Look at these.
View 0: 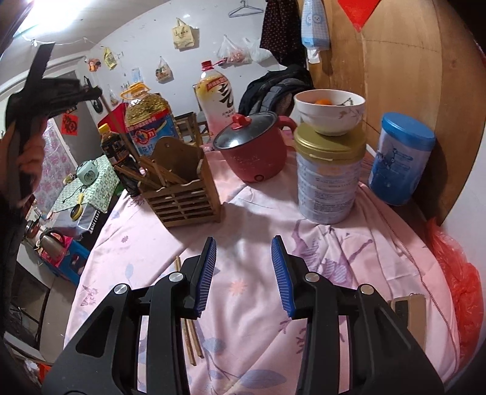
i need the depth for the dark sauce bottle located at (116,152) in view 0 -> About 47.0 cm
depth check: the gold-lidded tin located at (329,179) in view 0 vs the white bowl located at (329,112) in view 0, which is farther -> The gold-lidded tin
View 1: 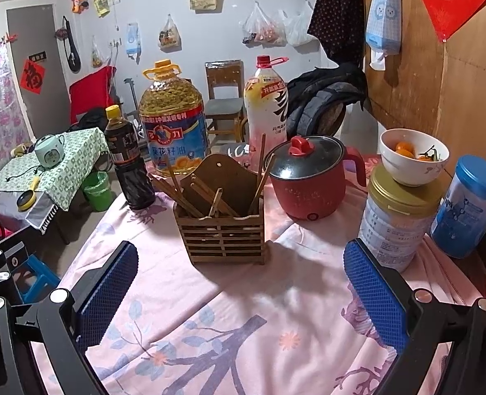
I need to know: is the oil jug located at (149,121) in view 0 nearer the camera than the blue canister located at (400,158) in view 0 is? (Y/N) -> N
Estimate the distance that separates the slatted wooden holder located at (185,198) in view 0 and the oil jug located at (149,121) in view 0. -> About 31.5 cm
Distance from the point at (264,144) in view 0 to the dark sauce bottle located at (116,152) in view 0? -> About 44.2 cm
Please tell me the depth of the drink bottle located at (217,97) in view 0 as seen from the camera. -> About 47.2 cm
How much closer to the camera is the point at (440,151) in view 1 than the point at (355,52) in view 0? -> 10.9 cm
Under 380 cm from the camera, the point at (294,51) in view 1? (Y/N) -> Y
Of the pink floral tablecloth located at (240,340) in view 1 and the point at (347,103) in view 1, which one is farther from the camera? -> The point at (347,103) in view 1
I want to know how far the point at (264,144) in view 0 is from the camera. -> About 39.7 cm
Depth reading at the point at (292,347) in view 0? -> About 19.8 cm
